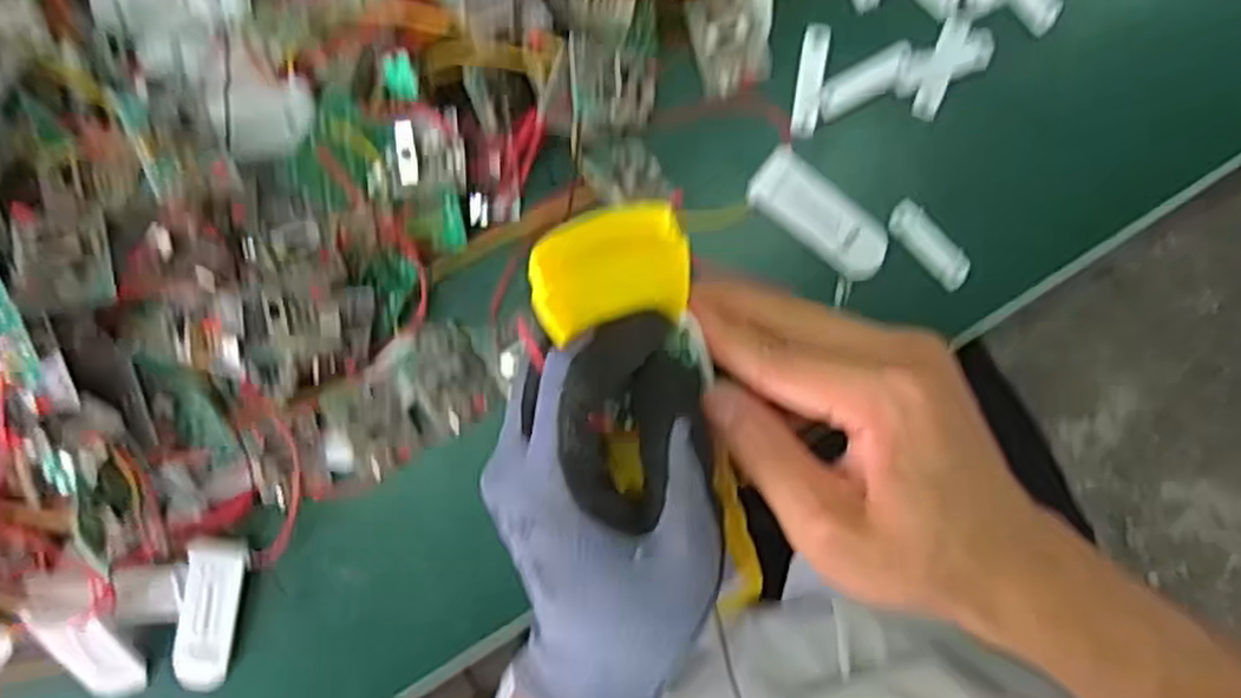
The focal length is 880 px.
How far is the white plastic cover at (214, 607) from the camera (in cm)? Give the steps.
Edge pixels: (220, 540), (194, 691)
Real size ≈ 6.1 cm
Apparent size = √((220 − 194)² + (691 − 540)²) = 153 px
Distance from the camera = focal length × real size ÷ apparent size = 880 × 6.1 ÷ 153 = 35.1 cm
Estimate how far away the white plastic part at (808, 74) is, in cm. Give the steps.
Edge pixels: (818, 24), (801, 139)
Real size ≈ 4.5 cm
Apparent size = √((818 − 801)² + (139 − 24)²) = 116 px
Distance from the camera = focal length × real size ÷ apparent size = 880 × 4.5 ÷ 116 = 34.1 cm
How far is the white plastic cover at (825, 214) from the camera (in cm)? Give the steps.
Edge pixels: (759, 167), (881, 268)
Real size ≈ 6.1 cm
Apparent size = √((881 − 759)² + (268 − 167)²) = 158 px
Distance from the camera = focal length × real size ÷ apparent size = 880 × 6.1 ÷ 158 = 34.0 cm
